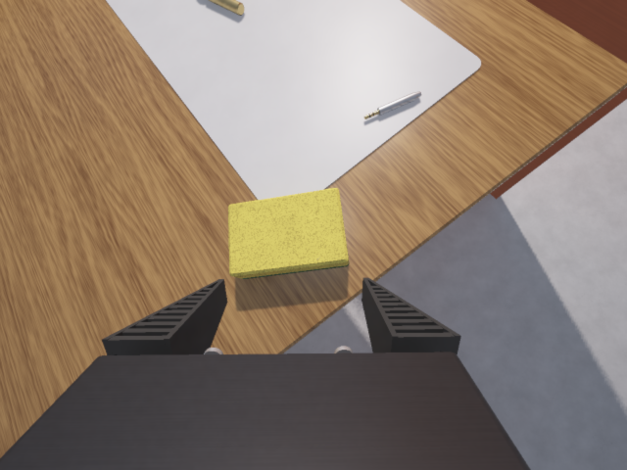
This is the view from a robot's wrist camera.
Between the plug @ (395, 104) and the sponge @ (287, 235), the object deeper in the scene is the plug.
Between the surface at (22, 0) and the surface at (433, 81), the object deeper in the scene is the surface at (22, 0).
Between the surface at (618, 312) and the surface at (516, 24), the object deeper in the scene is the surface at (618, 312).
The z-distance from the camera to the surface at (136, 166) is 28 cm.
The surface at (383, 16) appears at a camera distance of 28 cm.
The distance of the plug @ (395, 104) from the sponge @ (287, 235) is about 15 cm.
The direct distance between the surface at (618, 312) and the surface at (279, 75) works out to 112 cm.
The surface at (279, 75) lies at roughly 28 cm from the camera.
